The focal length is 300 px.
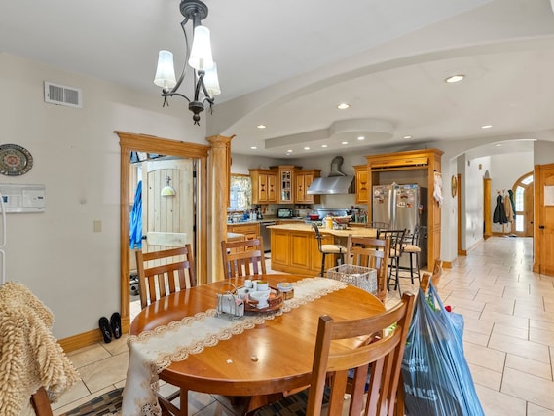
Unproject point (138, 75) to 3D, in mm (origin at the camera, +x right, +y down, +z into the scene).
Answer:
(-1291, -1234, 2765)

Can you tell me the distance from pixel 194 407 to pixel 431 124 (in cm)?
482

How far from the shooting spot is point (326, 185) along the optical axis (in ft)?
24.7

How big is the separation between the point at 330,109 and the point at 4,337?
12.8 feet

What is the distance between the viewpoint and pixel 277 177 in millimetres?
8098

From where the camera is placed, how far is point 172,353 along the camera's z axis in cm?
121

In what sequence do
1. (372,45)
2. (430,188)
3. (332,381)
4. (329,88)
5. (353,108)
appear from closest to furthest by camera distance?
(332,381), (372,45), (329,88), (353,108), (430,188)

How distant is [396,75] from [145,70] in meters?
2.33

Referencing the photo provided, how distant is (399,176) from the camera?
6.51 m

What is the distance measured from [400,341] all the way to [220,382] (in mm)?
641

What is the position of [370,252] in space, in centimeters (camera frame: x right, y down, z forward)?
(78, 38, 256)

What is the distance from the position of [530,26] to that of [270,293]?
2115 millimetres

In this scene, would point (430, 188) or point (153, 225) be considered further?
point (430, 188)

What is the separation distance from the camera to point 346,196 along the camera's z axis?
7746mm

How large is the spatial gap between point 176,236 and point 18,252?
1.78m

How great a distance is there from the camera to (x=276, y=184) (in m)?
8.10

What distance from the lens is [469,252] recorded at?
7.94m

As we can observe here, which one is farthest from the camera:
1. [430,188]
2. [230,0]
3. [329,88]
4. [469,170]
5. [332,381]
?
[469,170]

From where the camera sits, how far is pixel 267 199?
7878mm

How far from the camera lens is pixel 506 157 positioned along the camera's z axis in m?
11.1

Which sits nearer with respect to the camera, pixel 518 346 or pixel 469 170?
pixel 518 346

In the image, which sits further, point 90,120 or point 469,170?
point 469,170

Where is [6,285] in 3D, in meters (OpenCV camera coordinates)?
(-0.89, 0.26, 0.96)
